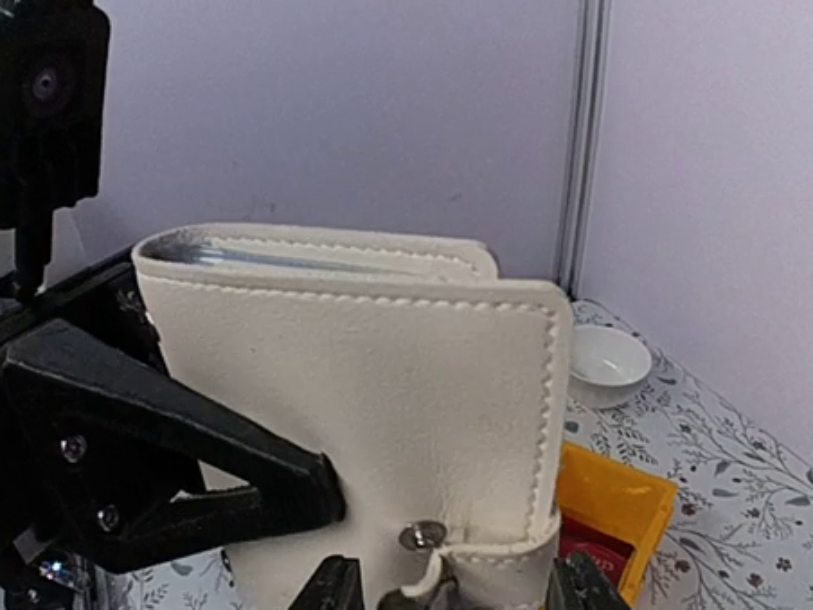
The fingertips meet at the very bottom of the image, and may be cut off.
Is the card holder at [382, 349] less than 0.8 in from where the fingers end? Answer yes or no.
no
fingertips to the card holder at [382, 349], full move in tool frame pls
0.4 in to the left, 1.4 in up and 0.7 in forward
